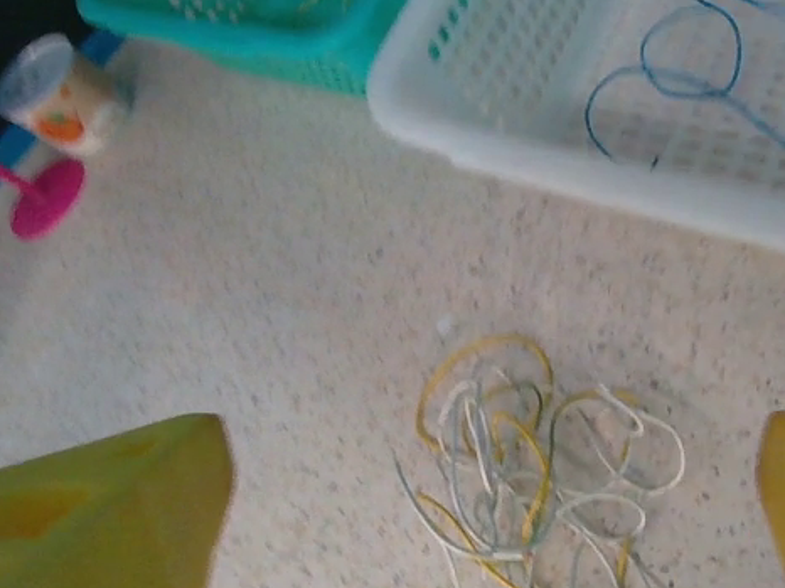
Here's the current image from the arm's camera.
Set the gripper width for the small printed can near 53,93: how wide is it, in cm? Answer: Around 6.7 cm, I'd say.
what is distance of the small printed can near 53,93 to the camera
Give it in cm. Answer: Depth: 48.6 cm.
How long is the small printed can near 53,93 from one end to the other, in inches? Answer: I'd guess 3.8 in.
